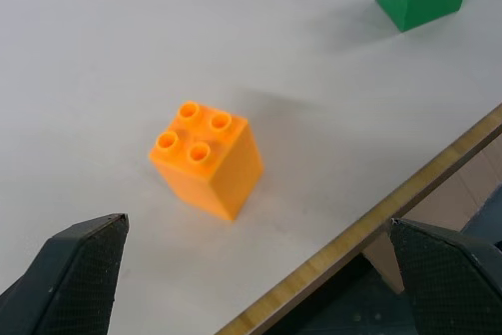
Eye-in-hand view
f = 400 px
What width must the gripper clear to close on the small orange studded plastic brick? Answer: roughly 1.9 inches
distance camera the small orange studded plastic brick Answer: The depth is 6.4 inches.
